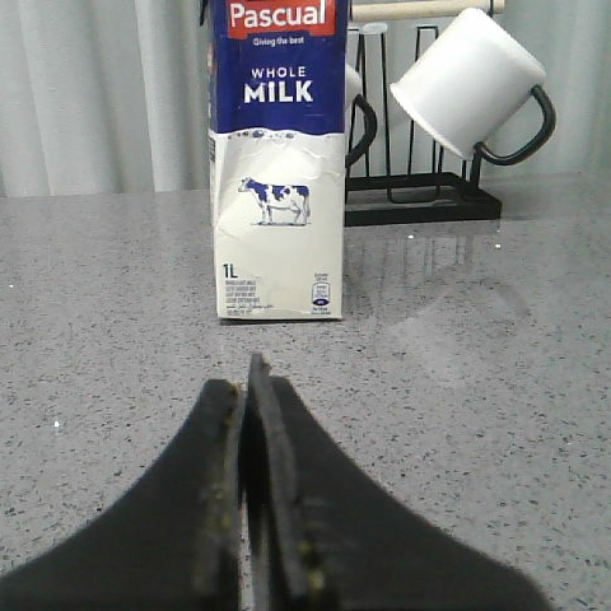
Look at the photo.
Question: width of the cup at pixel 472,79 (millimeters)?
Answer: 118 millimeters

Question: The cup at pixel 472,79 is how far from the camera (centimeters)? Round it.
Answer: 48 centimeters

